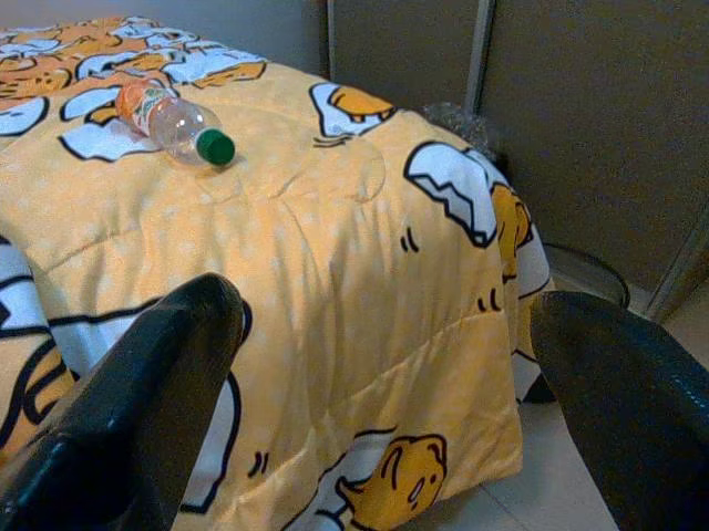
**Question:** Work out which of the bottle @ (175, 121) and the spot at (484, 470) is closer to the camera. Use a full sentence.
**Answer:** Out of the bottle @ (175, 121) and the spot at (484, 470), closest to the camera is the bottle @ (175, 121).

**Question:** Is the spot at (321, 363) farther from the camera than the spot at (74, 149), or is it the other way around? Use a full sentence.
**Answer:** Out of the spot at (321, 363) and the spot at (74, 149), the one further from the camera is the spot at (74, 149).

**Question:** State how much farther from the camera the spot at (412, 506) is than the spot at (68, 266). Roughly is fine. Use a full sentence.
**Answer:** The additional distance from the camera to the spot at (412, 506), beyond the spot at (68, 266), is 0.21 meters.

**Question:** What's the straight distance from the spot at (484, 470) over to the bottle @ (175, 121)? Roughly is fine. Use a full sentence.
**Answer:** The direct distance between the spot at (484, 470) and the bottle @ (175, 121) works out to 0.52 meters.

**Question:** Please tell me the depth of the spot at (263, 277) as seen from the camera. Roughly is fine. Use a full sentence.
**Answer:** The distance from the camera to the spot at (263, 277) is 0.33 meters.

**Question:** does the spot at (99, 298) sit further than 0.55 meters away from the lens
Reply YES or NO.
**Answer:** NO

